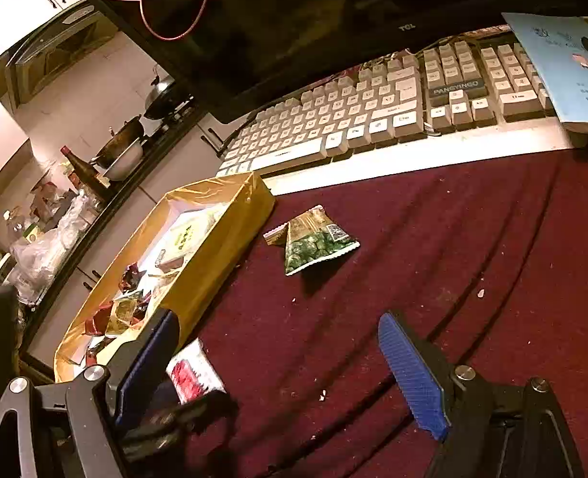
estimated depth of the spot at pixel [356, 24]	274 millimetres
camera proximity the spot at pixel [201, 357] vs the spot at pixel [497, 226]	The spot at pixel [497, 226]
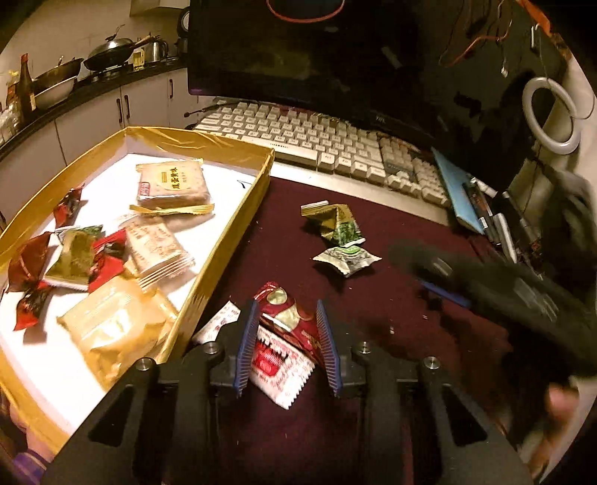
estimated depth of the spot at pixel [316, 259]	191 millimetres
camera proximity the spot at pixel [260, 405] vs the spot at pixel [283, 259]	The spot at pixel [260, 405]
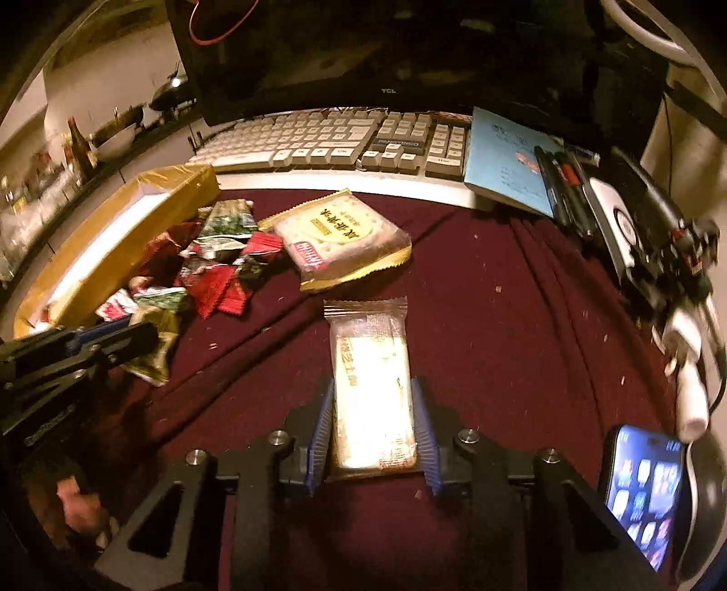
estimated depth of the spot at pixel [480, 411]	122 millimetres
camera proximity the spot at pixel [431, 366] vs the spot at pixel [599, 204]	The spot at pixel [431, 366]
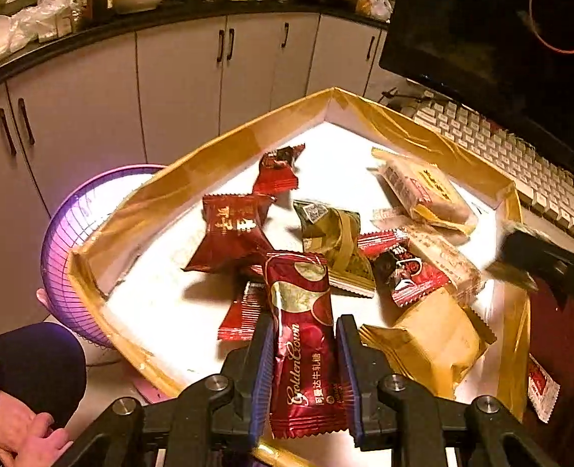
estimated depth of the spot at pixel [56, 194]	686 millimetres
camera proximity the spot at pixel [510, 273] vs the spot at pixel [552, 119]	The spot at pixel [510, 273]
